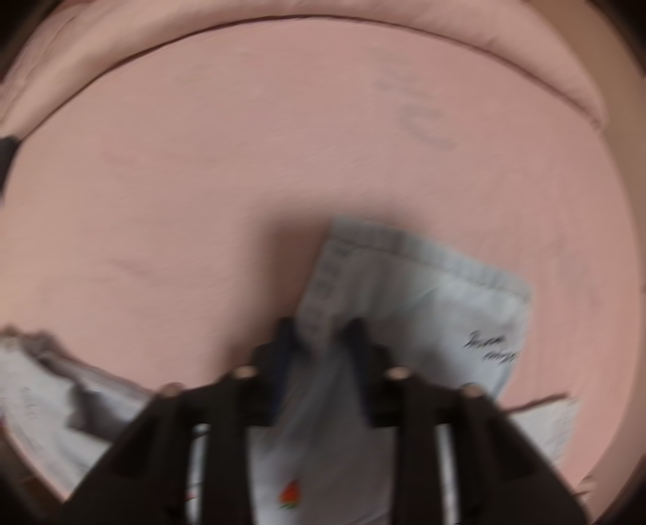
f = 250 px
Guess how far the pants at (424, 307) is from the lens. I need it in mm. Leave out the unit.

121

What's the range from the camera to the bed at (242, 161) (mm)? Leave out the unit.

115

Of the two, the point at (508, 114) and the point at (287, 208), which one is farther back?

point at (508, 114)

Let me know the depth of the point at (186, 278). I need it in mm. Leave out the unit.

106

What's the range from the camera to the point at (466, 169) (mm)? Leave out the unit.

119

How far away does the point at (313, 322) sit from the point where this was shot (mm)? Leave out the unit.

114

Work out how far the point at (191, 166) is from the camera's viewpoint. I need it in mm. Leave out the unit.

114

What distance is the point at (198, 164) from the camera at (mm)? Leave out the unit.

114

